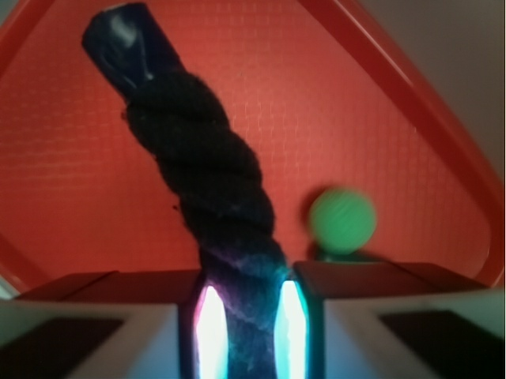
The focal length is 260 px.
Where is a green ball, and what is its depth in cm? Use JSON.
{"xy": [341, 215], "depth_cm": 18.6}
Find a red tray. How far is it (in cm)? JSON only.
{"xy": [333, 108], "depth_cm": 17.7}
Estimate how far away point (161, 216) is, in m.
0.185
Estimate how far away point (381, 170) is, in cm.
18.6
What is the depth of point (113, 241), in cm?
18.6
